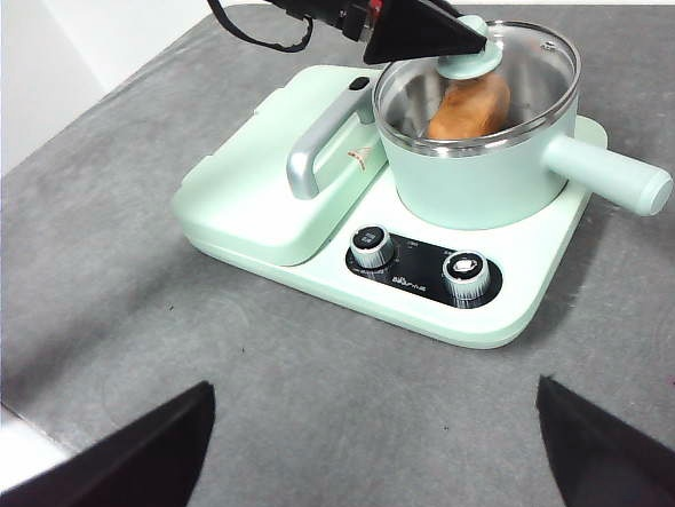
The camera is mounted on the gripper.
Which way should I jog the tool to line it up with the orange-brown potato, left or right?
Answer:
right
Does the lid at <540, 62> lie on the left-hand or right-hand side of the gripper?
Answer:
right
At what distance from the camera does the lid at <540, 62> appear? Write numbers in words.
Answer:
sixteen inches
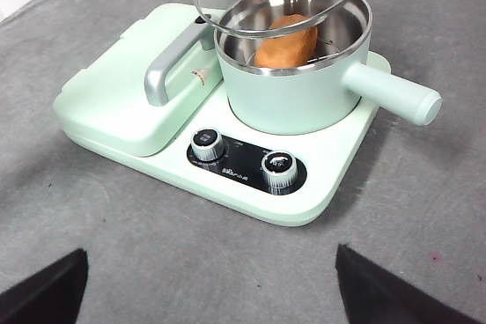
Which way should I jog the tool to line it up with the orange-brown potato, left or right?
Answer:
right
At what distance from the camera does the orange-brown potato appear? Write numbers in words.
Answer:
fifteen inches
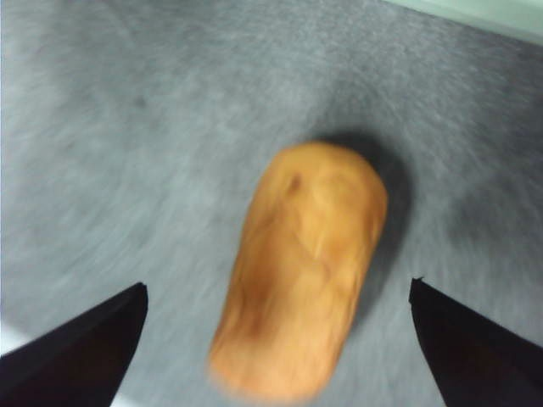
Which way should I jog the tool to line it up with the potato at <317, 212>, left or right?
Answer:
right
At what distance from the camera does the potato appear? Write numbers in words.
Answer:
five inches
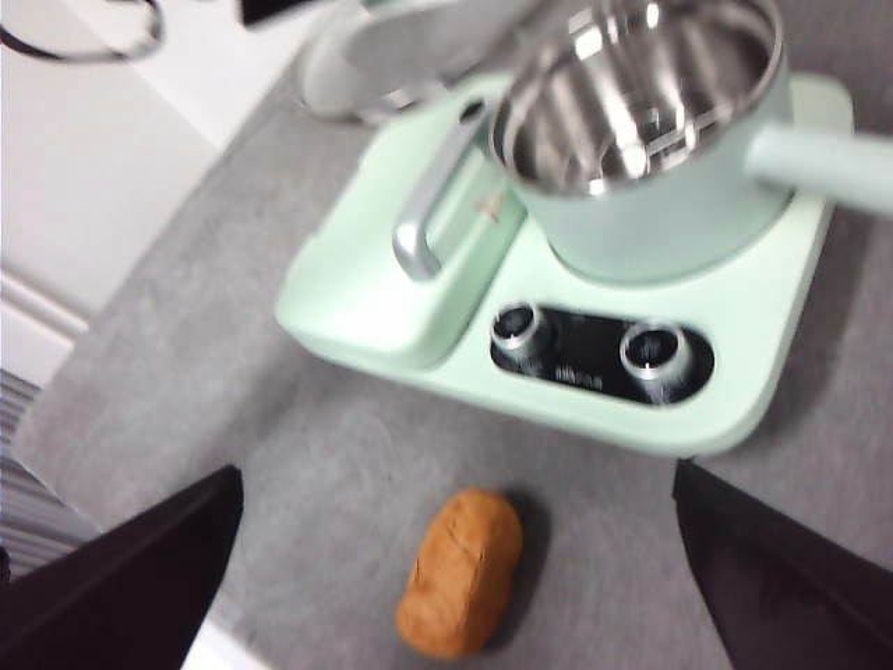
Which way should I jog the tool to line it up with the lid at <398, 34>, left or right?
Answer:
left
At what distance from the camera does the lid at <398, 34> appear? Write numbers in words.
Answer:
sixteen inches
